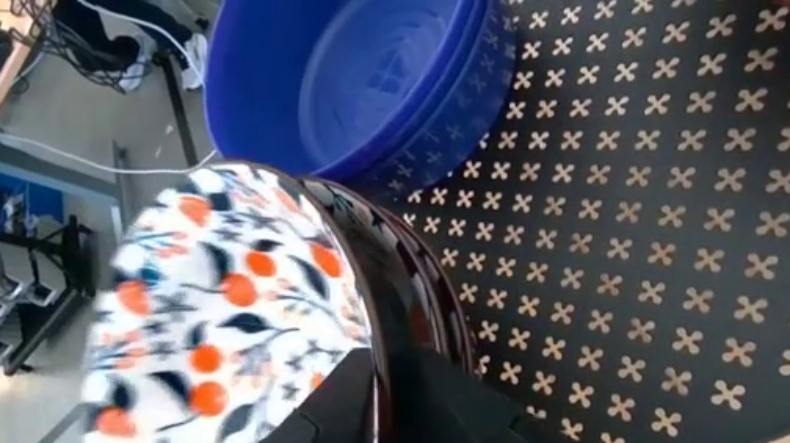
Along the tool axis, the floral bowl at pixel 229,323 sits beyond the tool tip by 4 cm.
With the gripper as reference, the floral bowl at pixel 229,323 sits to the left.
